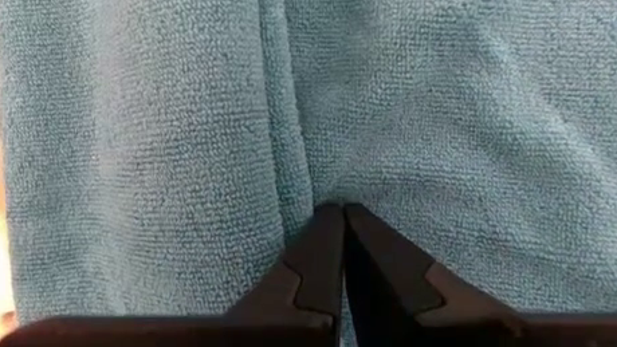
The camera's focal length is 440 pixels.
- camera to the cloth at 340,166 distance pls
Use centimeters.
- about 10.8 centimeters
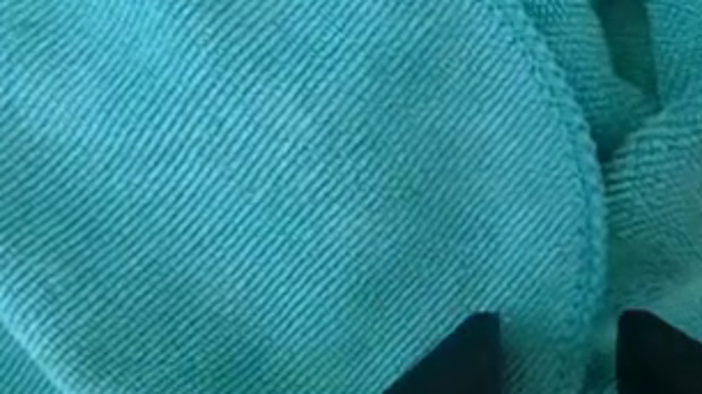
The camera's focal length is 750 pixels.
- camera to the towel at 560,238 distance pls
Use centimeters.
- about 9.7 centimeters
